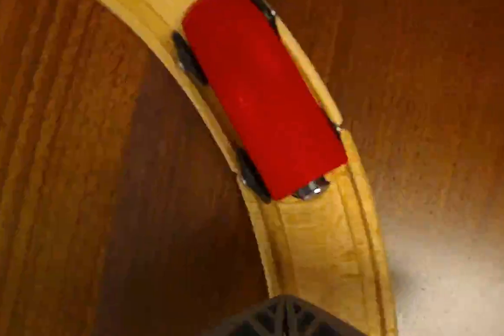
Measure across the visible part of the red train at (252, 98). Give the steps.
Physical span ≈ 2.5 cm
Endpoints: (225, 114), (300, 73)
Apparent span = sqrt((300 - 225)^2 + (114 - 73)^2) = 85 px
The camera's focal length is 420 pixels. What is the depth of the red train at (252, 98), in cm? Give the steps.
Distance from the camera = focal length * physical span / apparent span = 420 * 2.5 / 85 = 12.4 cm
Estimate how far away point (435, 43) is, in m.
0.15
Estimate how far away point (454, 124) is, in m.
0.15
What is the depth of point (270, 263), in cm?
13.6
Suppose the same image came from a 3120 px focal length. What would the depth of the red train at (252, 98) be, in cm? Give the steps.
Distance from the camera = focal length * physical span / apparent span = 3120 * 2.5 / 85 = 91.8 cm
